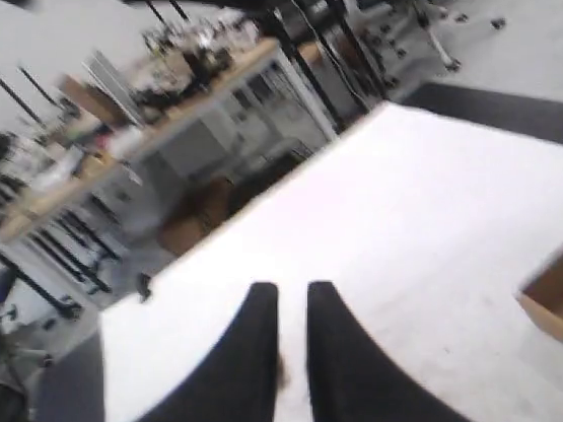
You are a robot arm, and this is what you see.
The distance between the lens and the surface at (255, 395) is 0.07 m.
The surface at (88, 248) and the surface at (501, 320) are 3.18 m apart.
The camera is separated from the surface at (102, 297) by 2.87 m.
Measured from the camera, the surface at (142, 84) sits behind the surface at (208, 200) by 0.44 m.
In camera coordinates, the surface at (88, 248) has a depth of 3.26 m.
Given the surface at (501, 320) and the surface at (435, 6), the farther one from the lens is the surface at (435, 6).
